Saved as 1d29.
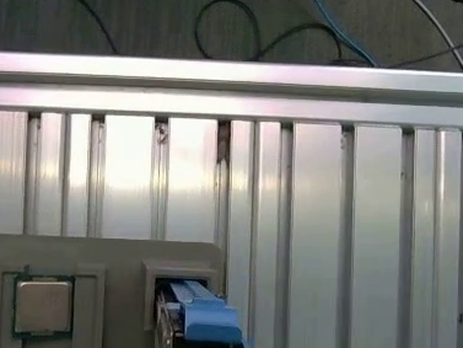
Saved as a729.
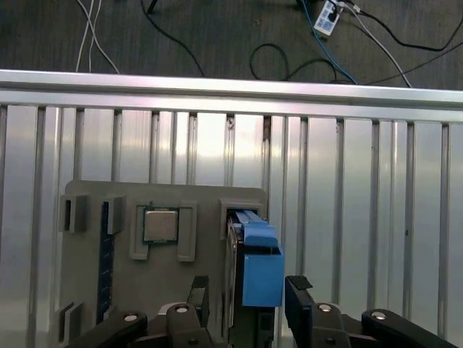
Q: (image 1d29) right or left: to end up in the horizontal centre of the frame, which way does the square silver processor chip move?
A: Right
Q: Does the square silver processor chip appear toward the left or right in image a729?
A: Left
